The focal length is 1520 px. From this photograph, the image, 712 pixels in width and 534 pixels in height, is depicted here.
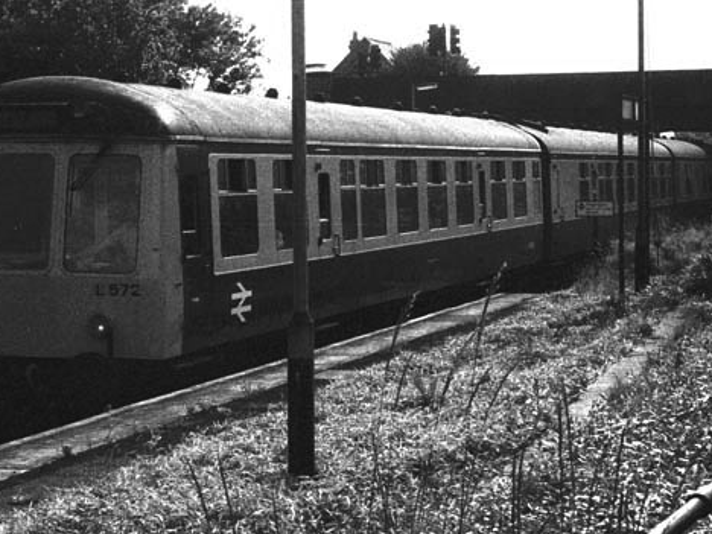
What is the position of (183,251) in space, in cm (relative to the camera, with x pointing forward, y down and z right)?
(1285, -13, -147)

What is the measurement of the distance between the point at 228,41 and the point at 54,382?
48987mm

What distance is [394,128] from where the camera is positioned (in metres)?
19.5

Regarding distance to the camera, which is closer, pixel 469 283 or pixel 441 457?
pixel 441 457

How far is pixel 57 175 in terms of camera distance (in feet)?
41.8

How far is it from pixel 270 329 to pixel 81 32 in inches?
1182

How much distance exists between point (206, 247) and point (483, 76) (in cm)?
5571

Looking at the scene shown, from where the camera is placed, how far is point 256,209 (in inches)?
570

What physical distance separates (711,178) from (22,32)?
24.7 meters

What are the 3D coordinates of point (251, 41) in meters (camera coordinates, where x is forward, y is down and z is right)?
(61.81, -9.20, -4.25)

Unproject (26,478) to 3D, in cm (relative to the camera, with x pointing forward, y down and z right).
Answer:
(1005, 141, -220)

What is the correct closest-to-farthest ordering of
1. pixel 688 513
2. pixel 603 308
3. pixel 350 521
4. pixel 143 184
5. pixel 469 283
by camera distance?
pixel 688 513 → pixel 350 521 → pixel 143 184 → pixel 603 308 → pixel 469 283

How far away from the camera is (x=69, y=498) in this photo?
883 cm

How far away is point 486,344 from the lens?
55.5ft

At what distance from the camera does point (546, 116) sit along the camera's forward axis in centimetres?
6764

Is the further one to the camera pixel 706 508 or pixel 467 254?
pixel 467 254

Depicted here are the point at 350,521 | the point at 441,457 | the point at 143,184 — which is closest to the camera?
the point at 350,521

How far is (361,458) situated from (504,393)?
10.5 ft

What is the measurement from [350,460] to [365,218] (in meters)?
8.28

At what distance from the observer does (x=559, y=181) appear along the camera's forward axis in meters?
28.9

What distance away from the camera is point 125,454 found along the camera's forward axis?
1069cm

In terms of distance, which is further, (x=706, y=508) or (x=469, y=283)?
(x=469, y=283)

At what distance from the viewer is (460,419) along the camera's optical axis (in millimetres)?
10777
